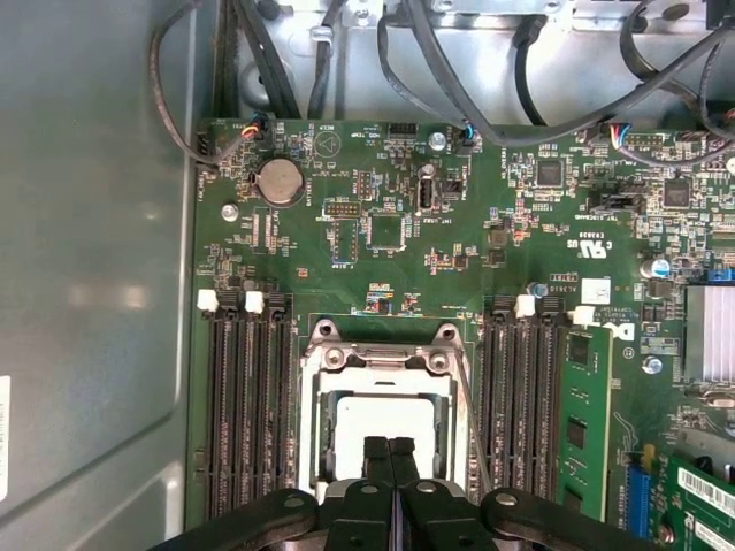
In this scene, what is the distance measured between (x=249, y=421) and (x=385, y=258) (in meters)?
0.10

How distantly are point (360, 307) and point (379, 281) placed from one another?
0.048 ft

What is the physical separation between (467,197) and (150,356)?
0.15m

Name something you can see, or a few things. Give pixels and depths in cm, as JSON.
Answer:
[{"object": "green motherboard", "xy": [380, 246], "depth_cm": 20.9}, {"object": "coin battery", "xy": [278, 178], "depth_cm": 20.5}]

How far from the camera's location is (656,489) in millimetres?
190

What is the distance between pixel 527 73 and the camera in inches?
8.73

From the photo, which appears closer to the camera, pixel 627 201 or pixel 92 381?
pixel 92 381

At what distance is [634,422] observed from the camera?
20.6 cm

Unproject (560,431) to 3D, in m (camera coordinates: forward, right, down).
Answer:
(0.199, 0.085, 0.069)

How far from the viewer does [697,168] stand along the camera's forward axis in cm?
20.8

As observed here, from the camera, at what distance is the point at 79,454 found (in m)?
0.14

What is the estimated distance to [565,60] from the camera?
0.734 feet

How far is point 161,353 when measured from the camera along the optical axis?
18.7 centimetres

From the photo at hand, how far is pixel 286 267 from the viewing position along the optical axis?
210 millimetres

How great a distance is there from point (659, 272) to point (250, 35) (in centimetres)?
21.8

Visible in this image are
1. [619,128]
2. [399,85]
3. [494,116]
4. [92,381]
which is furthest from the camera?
[494,116]

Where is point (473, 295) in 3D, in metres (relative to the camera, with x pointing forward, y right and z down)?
(0.208, 0.048, 0.009)
